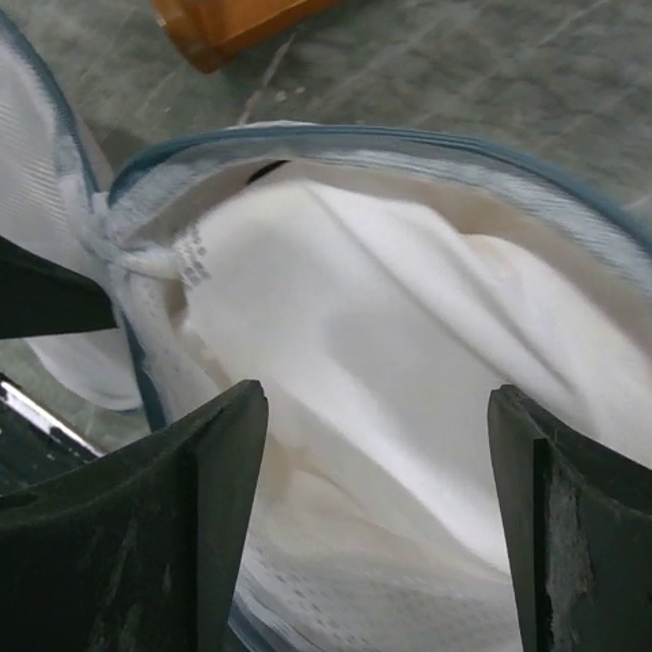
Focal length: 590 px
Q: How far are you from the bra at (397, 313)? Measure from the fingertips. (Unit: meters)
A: 0.032 metres, roughly.
